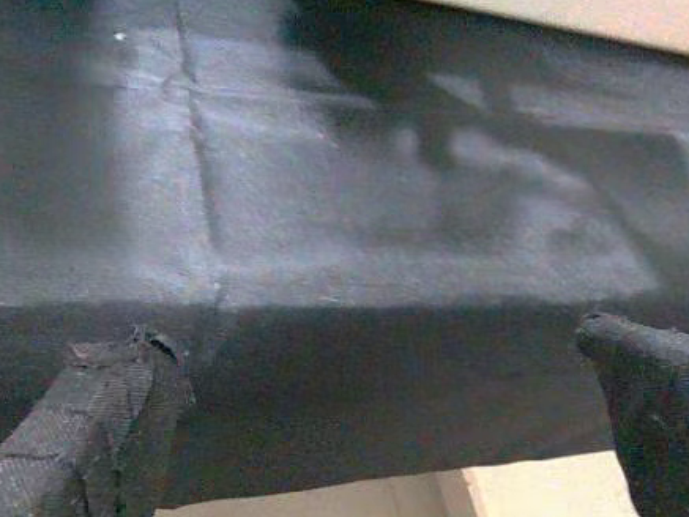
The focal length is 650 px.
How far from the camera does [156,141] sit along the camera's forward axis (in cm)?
19.8

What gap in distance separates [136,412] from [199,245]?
0.354ft

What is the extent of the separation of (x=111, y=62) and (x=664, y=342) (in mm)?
186

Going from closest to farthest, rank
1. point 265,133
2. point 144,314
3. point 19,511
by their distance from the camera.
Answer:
point 19,511 < point 144,314 < point 265,133

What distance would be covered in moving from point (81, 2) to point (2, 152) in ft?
0.226

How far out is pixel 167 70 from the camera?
0.214 meters

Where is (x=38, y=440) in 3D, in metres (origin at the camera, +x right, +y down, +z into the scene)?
(-0.033, 0.019, 0.067)

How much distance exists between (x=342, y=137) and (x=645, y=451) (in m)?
0.163

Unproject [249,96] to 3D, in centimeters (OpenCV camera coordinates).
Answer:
(-3.3, -5.5, 22.1)

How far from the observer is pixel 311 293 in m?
0.187

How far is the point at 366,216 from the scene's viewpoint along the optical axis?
0.211 m

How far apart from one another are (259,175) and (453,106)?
94mm

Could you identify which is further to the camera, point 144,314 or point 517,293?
point 517,293

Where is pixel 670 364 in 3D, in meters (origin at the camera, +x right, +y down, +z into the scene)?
(0.042, 0.014, 0.081)

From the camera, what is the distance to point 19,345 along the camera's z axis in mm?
160

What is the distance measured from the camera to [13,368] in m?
0.162

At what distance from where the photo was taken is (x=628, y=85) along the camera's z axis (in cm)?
31.3

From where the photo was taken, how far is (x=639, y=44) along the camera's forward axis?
340 millimetres

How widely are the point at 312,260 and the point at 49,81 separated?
3.83 inches

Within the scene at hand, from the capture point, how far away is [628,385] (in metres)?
0.090

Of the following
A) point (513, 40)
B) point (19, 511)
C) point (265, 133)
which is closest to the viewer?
point (19, 511)

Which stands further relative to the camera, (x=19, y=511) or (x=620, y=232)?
(x=620, y=232)

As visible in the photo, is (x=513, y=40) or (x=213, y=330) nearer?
(x=213, y=330)
